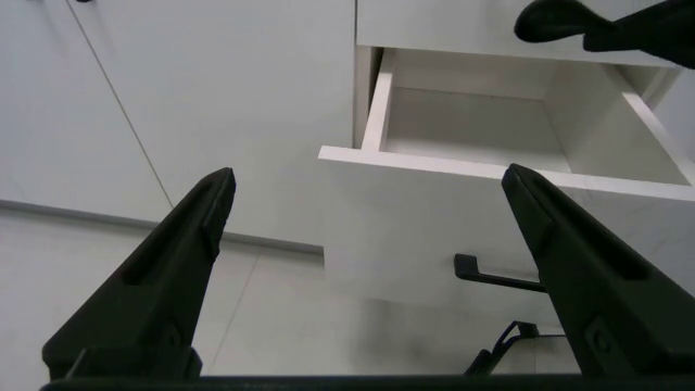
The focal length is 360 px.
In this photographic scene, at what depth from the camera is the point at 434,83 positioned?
2.274ft

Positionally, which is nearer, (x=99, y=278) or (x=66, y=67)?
(x=66, y=67)

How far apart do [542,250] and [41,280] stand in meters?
1.08

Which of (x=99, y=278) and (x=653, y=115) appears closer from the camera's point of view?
(x=653, y=115)

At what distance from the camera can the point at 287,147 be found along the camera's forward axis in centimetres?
58.4

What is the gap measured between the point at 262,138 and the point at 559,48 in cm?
43.0

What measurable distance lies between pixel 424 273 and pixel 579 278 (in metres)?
0.30

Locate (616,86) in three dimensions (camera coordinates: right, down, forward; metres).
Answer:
(0.352, -0.151, 0.459)

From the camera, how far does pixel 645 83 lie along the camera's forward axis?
444 mm

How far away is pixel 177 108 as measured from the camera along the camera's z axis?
567mm

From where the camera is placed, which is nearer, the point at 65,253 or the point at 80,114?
the point at 80,114

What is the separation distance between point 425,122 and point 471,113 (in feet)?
0.31

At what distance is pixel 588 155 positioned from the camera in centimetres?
51.1

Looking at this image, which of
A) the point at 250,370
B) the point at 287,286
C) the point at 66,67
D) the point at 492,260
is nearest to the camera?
the point at 492,260

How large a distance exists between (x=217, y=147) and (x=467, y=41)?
42.4cm

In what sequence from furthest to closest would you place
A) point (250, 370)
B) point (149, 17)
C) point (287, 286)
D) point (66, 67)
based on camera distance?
point (287, 286)
point (250, 370)
point (66, 67)
point (149, 17)

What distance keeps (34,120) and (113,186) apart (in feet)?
0.56

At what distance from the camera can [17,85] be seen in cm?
59.2

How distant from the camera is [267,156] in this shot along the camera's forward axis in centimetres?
60.7

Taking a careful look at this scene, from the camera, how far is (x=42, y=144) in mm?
685

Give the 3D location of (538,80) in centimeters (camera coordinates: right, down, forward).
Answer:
(35.6, -22.6, 65.6)

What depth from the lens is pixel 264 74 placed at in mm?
499

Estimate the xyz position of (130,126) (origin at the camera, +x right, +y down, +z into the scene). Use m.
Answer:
(-0.377, -0.132, 0.614)
